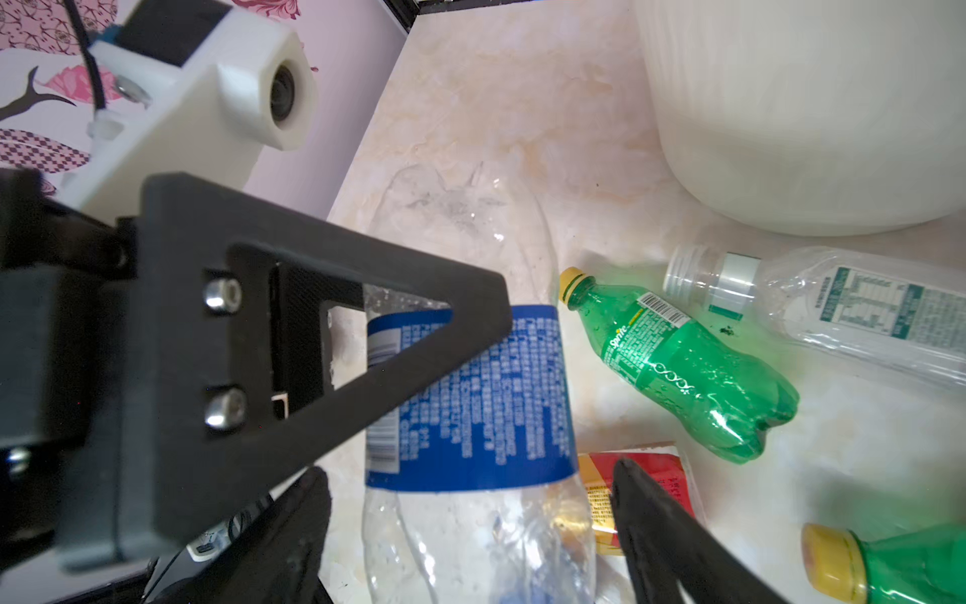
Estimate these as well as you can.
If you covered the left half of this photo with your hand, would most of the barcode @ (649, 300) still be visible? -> Yes.
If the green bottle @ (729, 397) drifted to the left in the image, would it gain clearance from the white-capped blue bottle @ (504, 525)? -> No.
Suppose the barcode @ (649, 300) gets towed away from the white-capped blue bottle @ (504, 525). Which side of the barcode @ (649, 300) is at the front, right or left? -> Right.
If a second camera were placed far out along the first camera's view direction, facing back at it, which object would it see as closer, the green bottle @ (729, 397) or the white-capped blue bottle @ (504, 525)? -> The green bottle.
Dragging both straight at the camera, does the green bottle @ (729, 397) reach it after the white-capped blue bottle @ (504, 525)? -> Yes.
